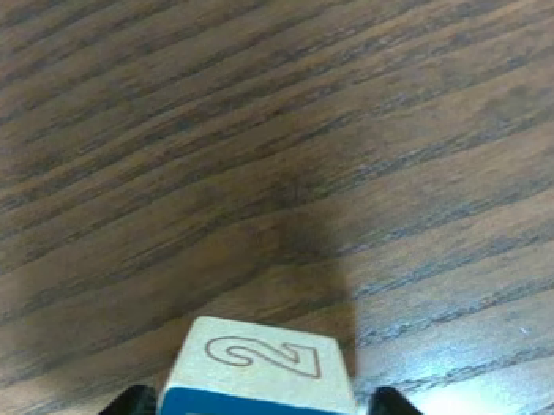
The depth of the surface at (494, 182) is 4 inches.
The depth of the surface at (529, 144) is 4 inches.
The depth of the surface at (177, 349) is 4 inches.
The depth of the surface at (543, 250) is 4 inches.
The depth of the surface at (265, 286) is 4 inches.
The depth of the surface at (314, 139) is 4 inches.
